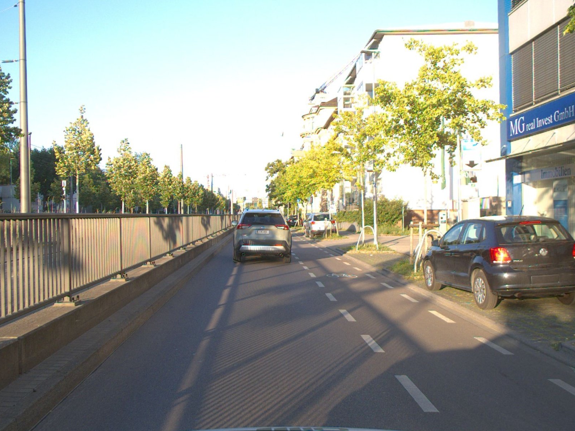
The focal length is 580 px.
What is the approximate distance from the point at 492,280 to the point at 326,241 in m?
23.1

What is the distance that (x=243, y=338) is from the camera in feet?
23.4

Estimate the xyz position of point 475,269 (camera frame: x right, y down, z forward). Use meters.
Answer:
(3.19, 0.87, 9.93)

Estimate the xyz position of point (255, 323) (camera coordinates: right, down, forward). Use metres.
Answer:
(-0.45, 1.45, 8.16)

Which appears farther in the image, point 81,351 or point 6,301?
point 81,351

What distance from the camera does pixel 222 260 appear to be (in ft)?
62.6

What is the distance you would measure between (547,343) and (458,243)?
12.1 ft

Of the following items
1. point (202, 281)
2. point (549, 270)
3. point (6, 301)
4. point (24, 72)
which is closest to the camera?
point (6, 301)

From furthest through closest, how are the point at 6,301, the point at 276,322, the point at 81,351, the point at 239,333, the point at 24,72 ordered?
the point at 24,72 > the point at 276,322 > the point at 239,333 > the point at 81,351 > the point at 6,301

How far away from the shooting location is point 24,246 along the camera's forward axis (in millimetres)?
5329

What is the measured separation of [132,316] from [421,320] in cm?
421

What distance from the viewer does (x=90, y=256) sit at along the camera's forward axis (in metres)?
7.40

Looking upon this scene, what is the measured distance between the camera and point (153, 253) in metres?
11.7

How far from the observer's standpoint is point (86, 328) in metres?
6.67

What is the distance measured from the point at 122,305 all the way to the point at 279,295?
3.51 meters

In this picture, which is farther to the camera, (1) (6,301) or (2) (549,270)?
(2) (549,270)

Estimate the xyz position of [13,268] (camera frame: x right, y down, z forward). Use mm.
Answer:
(-2404, 445, 5030)

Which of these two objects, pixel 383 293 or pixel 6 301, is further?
pixel 383 293

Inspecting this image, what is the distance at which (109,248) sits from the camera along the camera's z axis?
837 centimetres

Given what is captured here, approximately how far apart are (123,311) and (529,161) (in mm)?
16487

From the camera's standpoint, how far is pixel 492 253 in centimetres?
932

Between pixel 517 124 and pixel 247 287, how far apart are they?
11.8 metres

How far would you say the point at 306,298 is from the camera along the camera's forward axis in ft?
35.0
